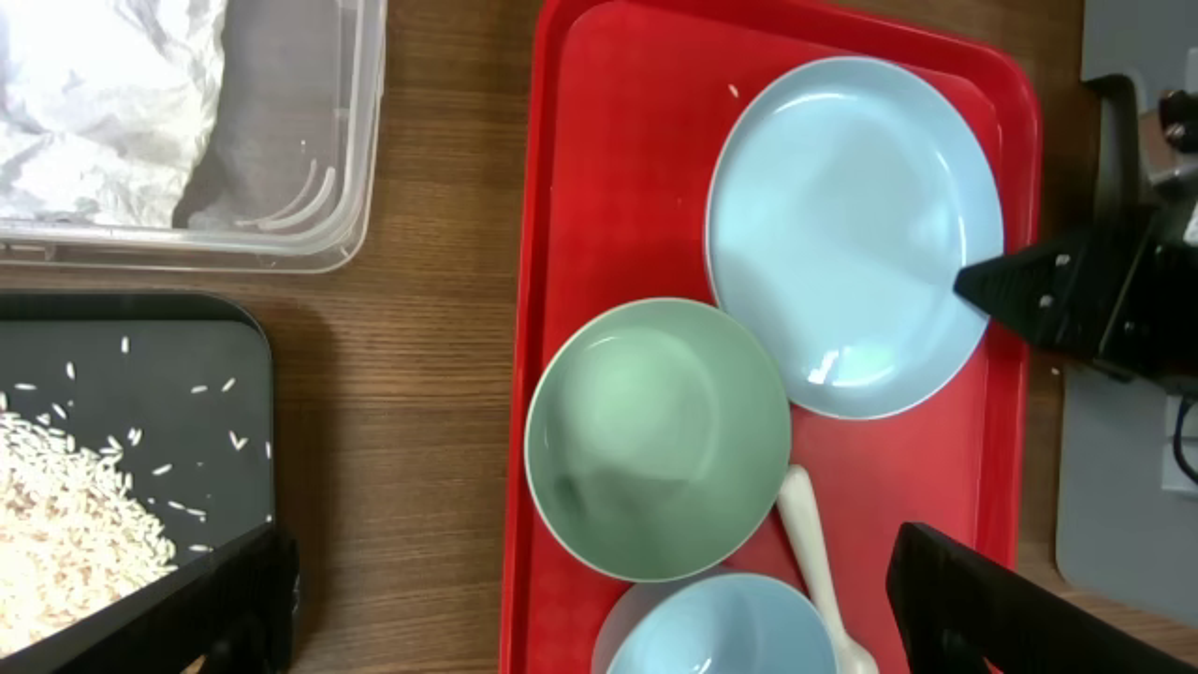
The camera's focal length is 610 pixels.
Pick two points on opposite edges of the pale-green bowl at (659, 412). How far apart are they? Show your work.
Physical span: about 12.1 cm
Opposite edges: (657, 300), (657, 581)
Span in pixels = 581 - 300 = 281 px
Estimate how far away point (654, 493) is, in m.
0.29
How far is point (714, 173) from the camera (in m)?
0.29
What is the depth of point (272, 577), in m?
0.09
